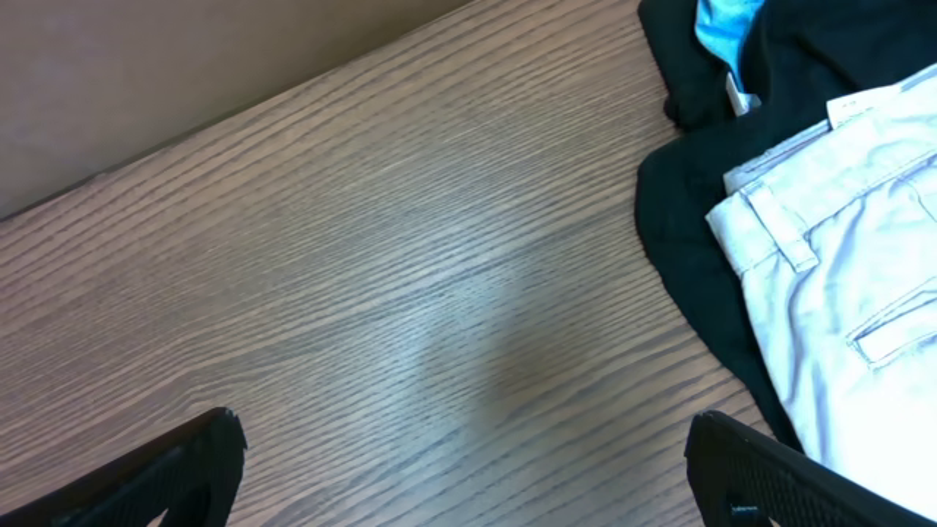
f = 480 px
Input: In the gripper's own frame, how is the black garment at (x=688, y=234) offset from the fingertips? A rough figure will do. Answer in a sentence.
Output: It's 14 centimeters right, 3 centimeters down and 20 centimeters forward in the gripper's frame.
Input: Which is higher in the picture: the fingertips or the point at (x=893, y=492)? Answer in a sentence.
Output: The fingertips are higher in the picture.
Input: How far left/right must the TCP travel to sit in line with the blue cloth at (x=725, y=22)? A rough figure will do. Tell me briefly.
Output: Looks like 15 centimeters right.
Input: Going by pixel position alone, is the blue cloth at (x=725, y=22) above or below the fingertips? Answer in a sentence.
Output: The blue cloth at (x=725, y=22) appears above the fingertips in the camera image.
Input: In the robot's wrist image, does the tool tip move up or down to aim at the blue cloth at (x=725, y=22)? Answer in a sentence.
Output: Move the hand up.
